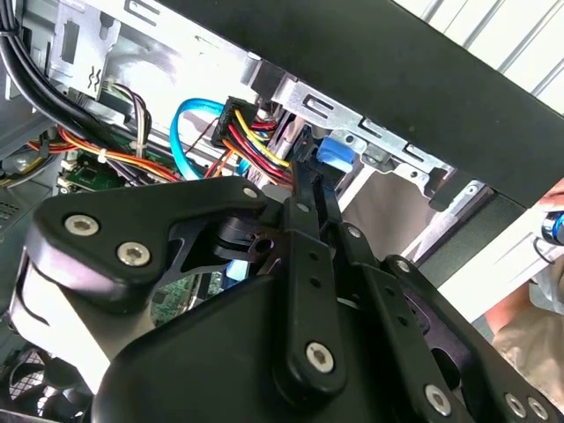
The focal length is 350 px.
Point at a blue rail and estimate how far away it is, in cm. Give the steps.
Pixel: (335, 154)
Opposite edges: (319, 146), (353, 162)
Apparent size = √((353 - 319)² + (162 - 146)²) = 38 px
True size ≈ 1.7 cm
Depth = focal length · true size / apparent size = 350 · 1.7 / 38 = 15.7 cm
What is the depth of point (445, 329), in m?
0.10
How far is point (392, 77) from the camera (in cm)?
12.2
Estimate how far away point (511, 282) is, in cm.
41.5
